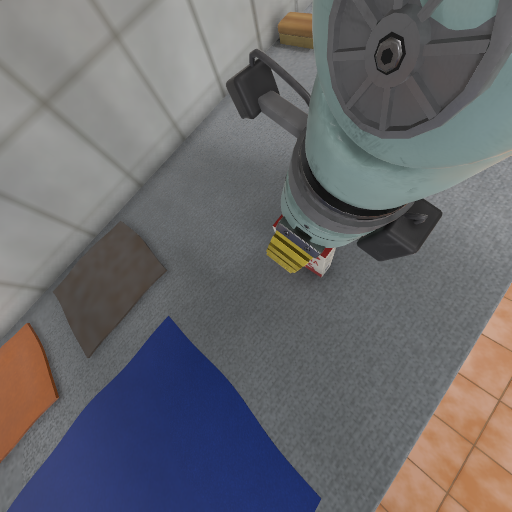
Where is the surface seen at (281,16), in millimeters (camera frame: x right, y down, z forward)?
(63, -591, 506)

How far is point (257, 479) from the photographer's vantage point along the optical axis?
0.805 feet

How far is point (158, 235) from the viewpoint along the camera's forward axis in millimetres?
408

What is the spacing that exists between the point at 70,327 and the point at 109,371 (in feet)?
0.410

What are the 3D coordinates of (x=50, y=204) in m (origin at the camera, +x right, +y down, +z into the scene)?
(-0.368, -0.092, 0.367)

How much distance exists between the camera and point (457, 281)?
0.861 ft

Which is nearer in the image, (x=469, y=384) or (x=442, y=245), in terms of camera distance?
(x=442, y=245)

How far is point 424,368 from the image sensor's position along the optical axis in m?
0.242

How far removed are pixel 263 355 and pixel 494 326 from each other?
1210mm

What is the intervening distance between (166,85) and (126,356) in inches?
19.93

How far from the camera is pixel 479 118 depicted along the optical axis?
0.117ft

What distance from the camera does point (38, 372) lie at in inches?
14.38

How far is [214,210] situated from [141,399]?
1.081 ft

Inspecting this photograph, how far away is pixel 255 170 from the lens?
0.403 m

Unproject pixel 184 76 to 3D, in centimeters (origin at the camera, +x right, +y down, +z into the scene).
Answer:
(-14.5, -36.5, 41.7)

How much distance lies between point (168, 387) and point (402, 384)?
314 millimetres

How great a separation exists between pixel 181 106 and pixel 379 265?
50.0 cm

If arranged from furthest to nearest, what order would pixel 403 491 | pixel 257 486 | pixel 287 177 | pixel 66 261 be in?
pixel 403 491 > pixel 66 261 > pixel 257 486 > pixel 287 177

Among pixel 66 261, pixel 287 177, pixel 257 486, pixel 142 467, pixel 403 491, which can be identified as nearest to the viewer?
pixel 287 177

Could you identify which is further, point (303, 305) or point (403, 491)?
point (403, 491)

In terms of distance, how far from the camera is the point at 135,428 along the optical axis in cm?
29.9

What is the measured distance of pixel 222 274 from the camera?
13.63 inches

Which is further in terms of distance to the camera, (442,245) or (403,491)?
(403,491)
